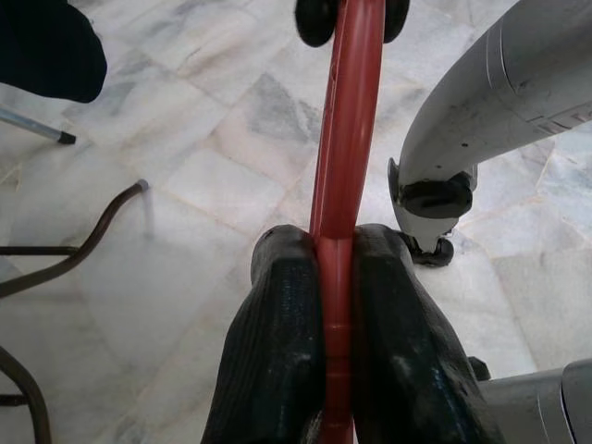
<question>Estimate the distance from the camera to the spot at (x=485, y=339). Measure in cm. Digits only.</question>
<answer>69.8</answer>
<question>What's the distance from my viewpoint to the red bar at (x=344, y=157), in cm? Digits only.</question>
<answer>7.6</answer>
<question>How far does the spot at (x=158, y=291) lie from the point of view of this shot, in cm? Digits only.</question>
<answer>80.9</answer>
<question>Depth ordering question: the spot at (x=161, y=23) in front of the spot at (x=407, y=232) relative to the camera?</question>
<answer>Nope</answer>
